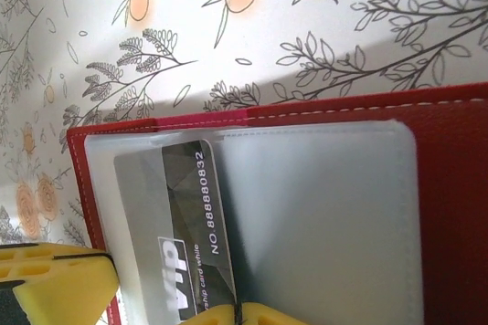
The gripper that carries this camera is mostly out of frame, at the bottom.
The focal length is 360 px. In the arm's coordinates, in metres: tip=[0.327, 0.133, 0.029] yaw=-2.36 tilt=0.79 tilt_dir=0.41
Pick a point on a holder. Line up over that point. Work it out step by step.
Holder: at (477, 243)
Where the gripper would land: (278, 297)
Gap right in the image ~ 0.049 m
Gap up in the image ~ 0.030 m
Image right, in the arm's axes = (cos(yaw), sin(yaw)) = (cos(-2.36), sin(-2.36)) = (-0.710, -0.704)
Image up, in the arm's axes = (-sin(yaw), cos(yaw)) = (0.704, -0.710)
Move = gap right * image right + gap up * image up = 0.049 * (-0.710, -0.704) + 0.030 * (0.704, -0.710) = (-0.014, -0.056) m
New position = tip + move = (0.327, 0.133) + (-0.014, -0.056) = (0.313, 0.077) m
Distance to move = sqrt((-0.014)**2 + (-0.056)**2) = 0.058 m
Lined up to begin with (within 0.02 m)? 0.058 >= 0.02, so no
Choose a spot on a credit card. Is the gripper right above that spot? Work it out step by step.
Credit card: at (189, 215)
Where the gripper would land: (278, 297)
Gap right in the image ~ -0.014 m
Gap up in the image ~ 0.027 m
Image right, in the arm's axes = (cos(yaw), sin(yaw)) = (cos(-2.36), sin(-2.36)) = (-0.710, -0.704)
Image up, in the arm's axes = (-sin(yaw), cos(yaw)) = (0.704, -0.710)
Move = gap right * image right + gap up * image up = -0.014 * (-0.710, -0.704) + 0.027 * (0.704, -0.710) = (0.029, -0.009) m
New position = tip + move = (0.327, 0.133) + (0.029, -0.009) = (0.356, 0.124) m
Distance to move = sqrt(0.029**2 + (-0.009)**2) = 0.030 m
Lined up (within 0.02 m)? 0.030 >= 0.02, so no
